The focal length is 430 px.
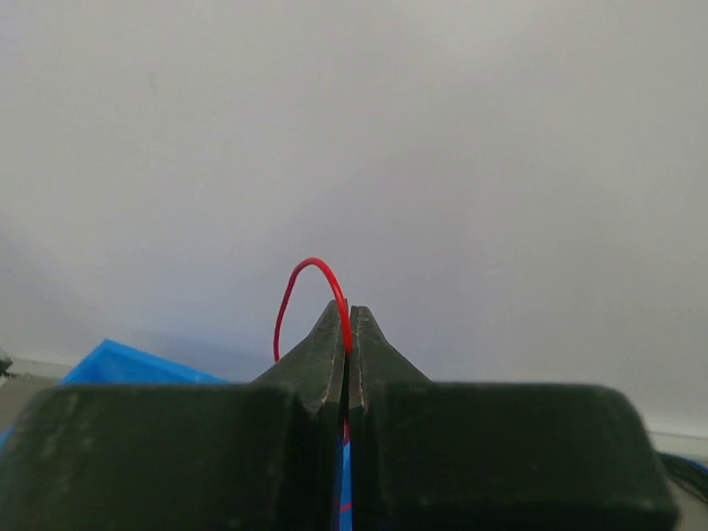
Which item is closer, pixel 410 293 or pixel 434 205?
pixel 434 205

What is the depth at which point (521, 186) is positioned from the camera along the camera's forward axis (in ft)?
1.129

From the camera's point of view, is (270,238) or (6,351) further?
(6,351)

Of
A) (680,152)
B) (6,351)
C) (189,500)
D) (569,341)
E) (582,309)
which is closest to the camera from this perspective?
(189,500)

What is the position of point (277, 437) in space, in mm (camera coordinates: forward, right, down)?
(38, -7, 15)

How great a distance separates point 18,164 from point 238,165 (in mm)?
224

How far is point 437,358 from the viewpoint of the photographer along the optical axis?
48.5 centimetres

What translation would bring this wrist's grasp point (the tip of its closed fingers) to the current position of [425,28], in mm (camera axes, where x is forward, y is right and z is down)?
(137, 49, -175)

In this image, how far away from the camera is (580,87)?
294 millimetres

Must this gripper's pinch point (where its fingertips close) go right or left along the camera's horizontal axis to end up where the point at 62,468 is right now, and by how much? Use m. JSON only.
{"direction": "left", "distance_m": 0.018}

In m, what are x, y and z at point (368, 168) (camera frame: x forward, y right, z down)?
(0.356, 0.011, -0.079)

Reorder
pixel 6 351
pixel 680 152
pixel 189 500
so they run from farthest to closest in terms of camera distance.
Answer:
pixel 6 351 > pixel 680 152 > pixel 189 500

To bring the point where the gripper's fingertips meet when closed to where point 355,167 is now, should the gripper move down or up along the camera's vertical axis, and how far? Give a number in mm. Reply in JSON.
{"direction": "up", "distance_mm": 98}

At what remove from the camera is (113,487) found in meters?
0.030

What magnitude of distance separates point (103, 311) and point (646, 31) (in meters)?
0.593

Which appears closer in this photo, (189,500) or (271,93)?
(189,500)

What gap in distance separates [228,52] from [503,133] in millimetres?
212

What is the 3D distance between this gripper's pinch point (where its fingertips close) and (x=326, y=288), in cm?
29.7

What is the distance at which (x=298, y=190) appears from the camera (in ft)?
1.244

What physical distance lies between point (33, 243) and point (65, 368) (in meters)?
0.230

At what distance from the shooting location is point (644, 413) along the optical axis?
485 millimetres

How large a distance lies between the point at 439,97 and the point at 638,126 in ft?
0.464

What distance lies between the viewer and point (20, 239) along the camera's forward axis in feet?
1.549

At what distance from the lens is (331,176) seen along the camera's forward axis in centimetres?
36.6

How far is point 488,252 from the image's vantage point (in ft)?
1.271

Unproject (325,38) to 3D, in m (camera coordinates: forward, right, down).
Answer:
(0.300, -0.021, -0.158)

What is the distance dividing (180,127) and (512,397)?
1.254 feet
